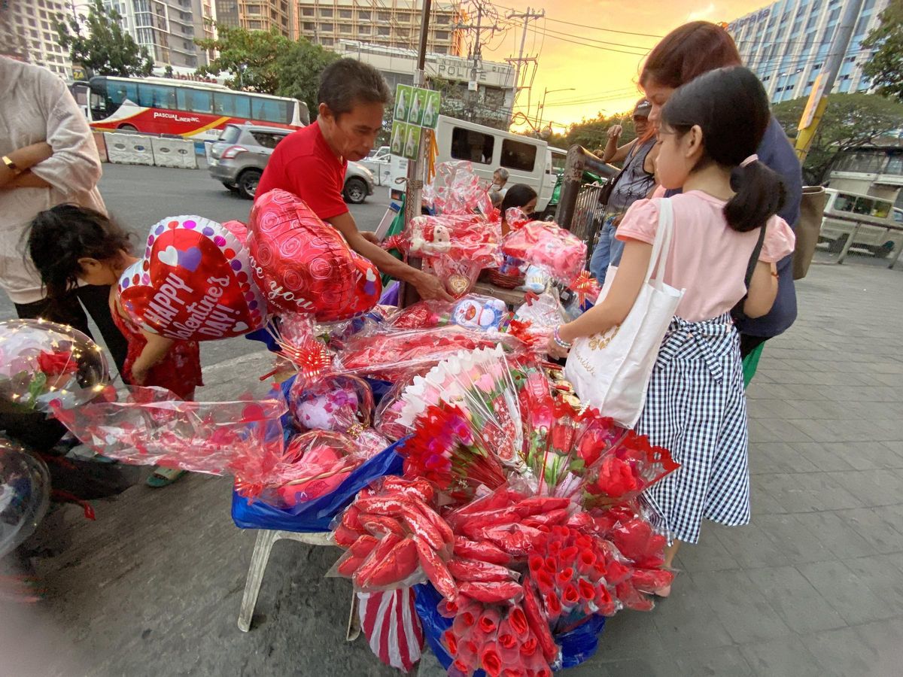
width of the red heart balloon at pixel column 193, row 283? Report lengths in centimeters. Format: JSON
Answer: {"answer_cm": 35.3}
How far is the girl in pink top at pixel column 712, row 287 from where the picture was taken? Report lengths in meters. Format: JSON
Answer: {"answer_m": 1.346}
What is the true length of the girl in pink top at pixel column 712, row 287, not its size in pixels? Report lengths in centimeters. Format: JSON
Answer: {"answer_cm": 128.9}
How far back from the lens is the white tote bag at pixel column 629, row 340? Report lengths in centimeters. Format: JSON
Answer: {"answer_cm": 127.9}
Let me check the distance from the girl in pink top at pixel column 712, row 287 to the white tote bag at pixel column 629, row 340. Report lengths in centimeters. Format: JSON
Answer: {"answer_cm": 27.0}
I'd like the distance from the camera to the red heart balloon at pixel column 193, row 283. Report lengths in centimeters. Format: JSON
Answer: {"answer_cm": 135.5}
